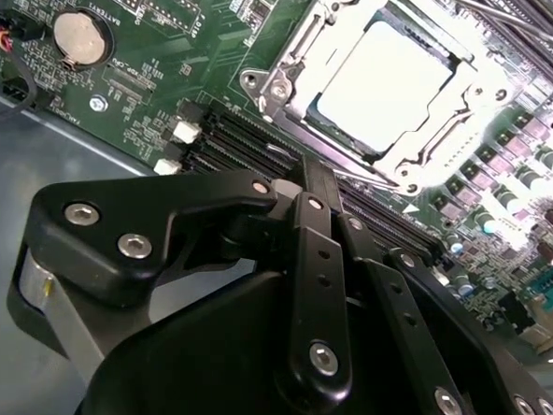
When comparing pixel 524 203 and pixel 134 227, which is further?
pixel 524 203

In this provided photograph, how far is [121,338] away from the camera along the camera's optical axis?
0.069 metres

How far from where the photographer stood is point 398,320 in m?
0.083

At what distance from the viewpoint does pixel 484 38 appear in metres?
0.147

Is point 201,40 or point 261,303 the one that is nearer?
point 261,303

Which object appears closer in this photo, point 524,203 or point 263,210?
point 263,210

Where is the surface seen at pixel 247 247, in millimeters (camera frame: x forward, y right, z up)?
(113, -9, -12)

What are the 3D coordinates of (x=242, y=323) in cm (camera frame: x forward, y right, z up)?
(7.5, -0.7, -2.3)

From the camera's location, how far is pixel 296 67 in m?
0.152

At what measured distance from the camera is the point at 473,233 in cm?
19.9

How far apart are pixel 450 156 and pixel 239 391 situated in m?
0.155

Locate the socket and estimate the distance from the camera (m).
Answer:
(267, 79), 0.156 m

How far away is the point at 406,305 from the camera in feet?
0.297

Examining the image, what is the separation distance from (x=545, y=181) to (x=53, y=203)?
0.198 metres

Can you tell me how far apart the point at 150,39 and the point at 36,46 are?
0.163 ft

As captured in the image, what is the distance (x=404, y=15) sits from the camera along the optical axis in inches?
5.54

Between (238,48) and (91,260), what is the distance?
115mm

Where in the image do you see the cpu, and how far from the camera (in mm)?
(383, 86), 152 mm

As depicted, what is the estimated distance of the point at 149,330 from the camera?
0.066 metres
